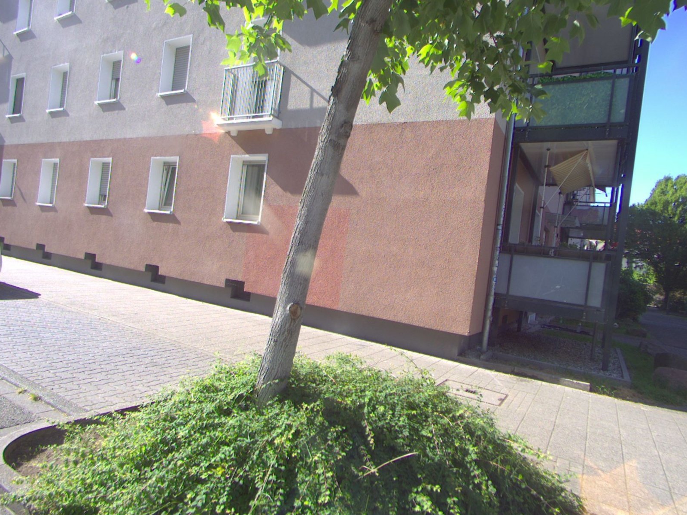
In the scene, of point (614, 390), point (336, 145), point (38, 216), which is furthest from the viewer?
point (38, 216)

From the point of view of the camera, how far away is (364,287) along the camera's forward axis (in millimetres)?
7457

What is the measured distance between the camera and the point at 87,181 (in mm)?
12433

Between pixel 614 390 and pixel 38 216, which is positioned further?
pixel 38 216

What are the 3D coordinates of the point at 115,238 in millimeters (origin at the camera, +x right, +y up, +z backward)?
(-6086, 476, -11536)

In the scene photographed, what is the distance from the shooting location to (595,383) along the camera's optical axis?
231 inches

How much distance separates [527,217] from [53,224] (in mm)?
13729

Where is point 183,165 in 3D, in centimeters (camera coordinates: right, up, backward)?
(-380, 210, -1027)

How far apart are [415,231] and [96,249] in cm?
941

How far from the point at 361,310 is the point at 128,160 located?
791 centimetres

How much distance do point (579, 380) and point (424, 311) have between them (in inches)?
96.7

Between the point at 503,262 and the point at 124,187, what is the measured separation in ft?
31.8

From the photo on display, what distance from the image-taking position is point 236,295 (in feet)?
31.1

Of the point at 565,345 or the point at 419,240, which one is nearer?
the point at 419,240

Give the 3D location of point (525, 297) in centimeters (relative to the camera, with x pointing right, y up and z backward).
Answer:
(311, -65, -712)

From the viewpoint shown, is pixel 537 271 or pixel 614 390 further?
pixel 537 271

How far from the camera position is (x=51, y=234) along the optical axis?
13.4 m

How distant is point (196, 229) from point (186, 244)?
0.47 metres

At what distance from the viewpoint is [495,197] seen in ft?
22.8

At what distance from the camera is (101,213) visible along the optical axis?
39.2 feet

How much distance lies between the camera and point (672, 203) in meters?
40.8

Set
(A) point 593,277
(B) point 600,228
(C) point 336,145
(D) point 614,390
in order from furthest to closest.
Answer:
(B) point 600,228, (A) point 593,277, (D) point 614,390, (C) point 336,145

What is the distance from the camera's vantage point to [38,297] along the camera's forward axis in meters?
8.40
